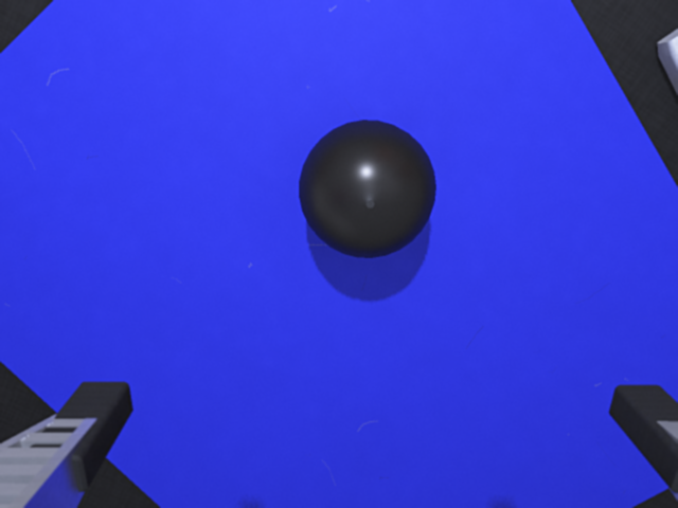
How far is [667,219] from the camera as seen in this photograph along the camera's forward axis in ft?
0.860

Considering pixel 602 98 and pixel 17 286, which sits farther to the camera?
pixel 17 286

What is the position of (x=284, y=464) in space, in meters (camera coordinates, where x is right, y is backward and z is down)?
(-0.035, -0.314, 0.134)

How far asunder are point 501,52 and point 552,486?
0.873 feet

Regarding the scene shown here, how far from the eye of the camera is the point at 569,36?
23.6cm

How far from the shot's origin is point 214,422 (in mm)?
305

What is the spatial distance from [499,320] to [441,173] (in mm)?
92

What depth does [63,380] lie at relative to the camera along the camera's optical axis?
297 mm

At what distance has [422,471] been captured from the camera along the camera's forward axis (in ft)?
1.030

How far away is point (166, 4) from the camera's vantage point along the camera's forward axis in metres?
0.234

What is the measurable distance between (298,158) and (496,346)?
0.514 ft

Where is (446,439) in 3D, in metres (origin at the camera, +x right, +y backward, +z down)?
(0.067, -0.306, 0.116)

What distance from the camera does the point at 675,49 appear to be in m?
0.227

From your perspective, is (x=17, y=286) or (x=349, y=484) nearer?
(x=17, y=286)

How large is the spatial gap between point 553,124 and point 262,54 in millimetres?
150

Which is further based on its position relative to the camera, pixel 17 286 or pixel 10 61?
pixel 17 286

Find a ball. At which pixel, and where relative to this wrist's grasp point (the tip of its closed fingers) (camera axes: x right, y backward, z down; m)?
(367, 188), offset (0.004, -0.094, -0.056)

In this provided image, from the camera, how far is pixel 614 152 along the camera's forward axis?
252 mm
